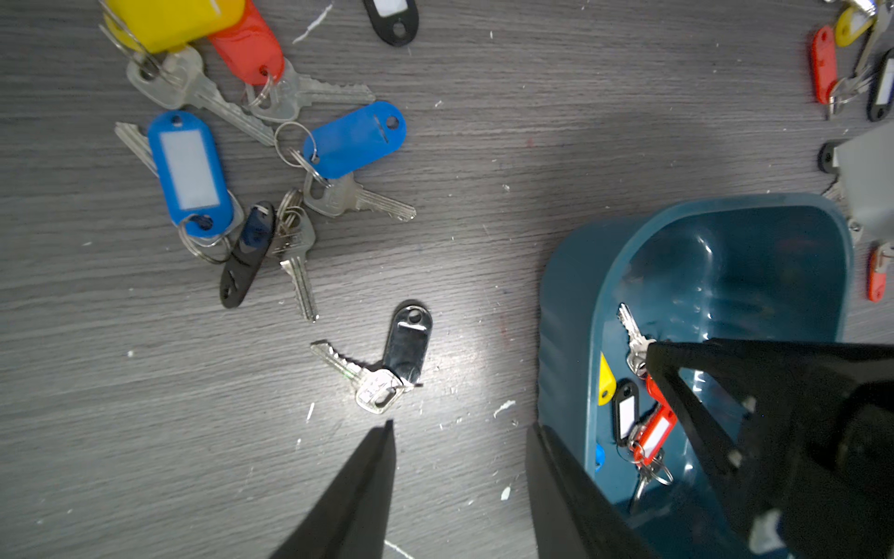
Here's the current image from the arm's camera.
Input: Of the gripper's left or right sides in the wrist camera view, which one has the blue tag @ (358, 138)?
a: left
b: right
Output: a: left
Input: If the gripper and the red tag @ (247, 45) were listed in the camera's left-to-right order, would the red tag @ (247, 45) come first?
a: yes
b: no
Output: a: yes
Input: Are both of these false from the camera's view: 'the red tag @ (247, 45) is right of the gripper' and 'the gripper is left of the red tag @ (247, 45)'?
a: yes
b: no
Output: a: yes
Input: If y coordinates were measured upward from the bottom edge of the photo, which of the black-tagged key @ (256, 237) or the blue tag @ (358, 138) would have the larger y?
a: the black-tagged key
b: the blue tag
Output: b: the blue tag
